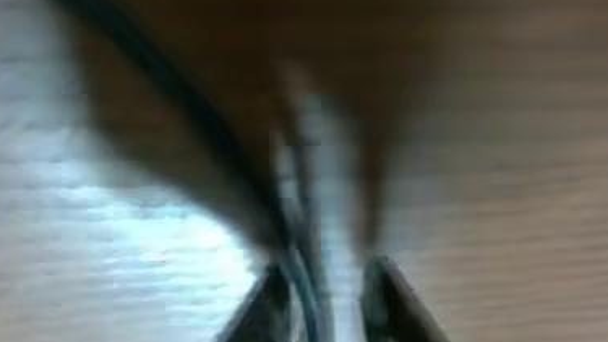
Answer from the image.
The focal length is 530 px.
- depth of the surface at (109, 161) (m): 0.087
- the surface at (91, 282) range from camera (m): 0.103
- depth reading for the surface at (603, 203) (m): 0.103
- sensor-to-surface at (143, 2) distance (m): 0.073
